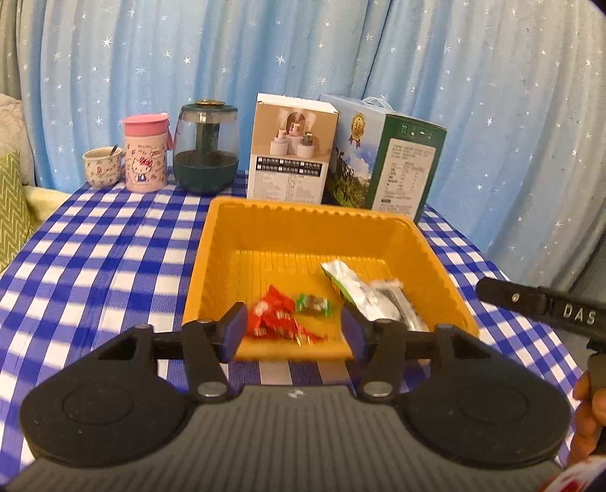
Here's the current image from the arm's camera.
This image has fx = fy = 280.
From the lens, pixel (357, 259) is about 39.4 centimetres away.
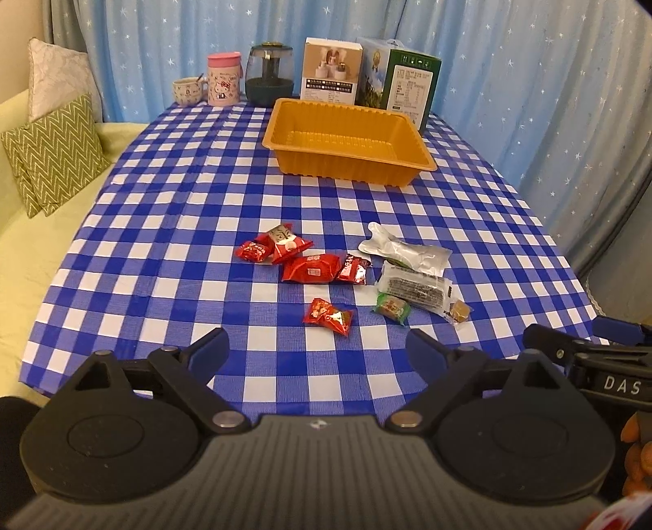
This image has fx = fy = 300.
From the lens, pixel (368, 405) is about 24.1 centimetres away.
